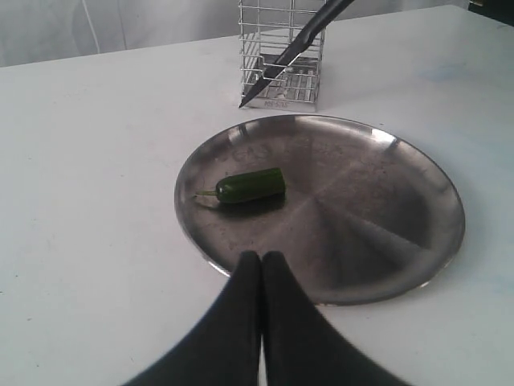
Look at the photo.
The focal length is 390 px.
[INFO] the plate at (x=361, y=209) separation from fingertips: 0.259 metres
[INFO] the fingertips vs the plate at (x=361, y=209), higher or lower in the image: lower
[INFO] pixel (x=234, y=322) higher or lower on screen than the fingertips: lower
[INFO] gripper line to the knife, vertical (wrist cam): up 0.045 metres
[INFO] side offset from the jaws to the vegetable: left 0.006 metres
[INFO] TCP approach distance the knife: 0.393 metres
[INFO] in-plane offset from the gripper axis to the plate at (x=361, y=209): right 0.095 metres, then down 0.084 metres
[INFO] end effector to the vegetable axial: 0.230 metres
